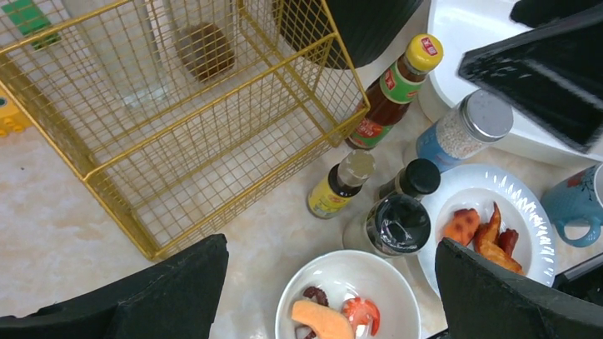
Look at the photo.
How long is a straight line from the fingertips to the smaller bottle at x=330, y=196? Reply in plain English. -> Close to 22.5 cm.
